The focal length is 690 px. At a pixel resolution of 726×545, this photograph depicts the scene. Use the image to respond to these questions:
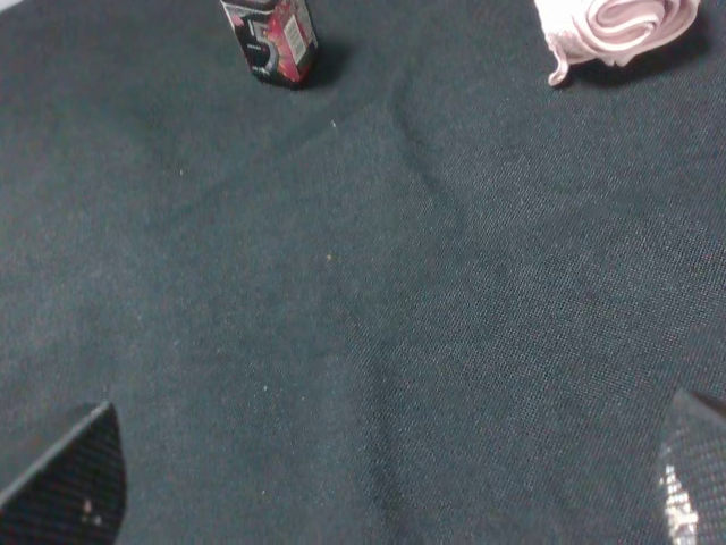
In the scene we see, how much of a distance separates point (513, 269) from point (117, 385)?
239 mm

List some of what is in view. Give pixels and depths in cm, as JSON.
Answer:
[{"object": "carton", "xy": [270, 39], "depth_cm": 46.2}]

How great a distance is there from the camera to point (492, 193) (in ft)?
1.394

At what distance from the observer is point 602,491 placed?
33.2cm

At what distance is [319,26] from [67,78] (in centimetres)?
20.2

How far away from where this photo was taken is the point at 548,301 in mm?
384

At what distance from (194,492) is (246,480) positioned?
0.028m

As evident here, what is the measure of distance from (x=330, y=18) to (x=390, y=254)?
0.217 metres

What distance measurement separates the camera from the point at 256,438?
37.4cm

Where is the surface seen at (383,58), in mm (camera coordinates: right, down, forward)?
(16, -151, 497)

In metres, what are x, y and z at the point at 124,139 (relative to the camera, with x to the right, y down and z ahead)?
(-0.172, -0.094, 0.503)

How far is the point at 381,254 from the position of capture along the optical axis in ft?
1.368

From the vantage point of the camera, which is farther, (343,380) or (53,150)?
(53,150)

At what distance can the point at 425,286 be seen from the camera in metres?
0.401

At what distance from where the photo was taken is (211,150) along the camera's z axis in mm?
483

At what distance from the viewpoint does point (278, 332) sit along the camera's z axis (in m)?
0.403

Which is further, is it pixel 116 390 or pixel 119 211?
pixel 119 211

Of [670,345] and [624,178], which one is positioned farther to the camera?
[624,178]
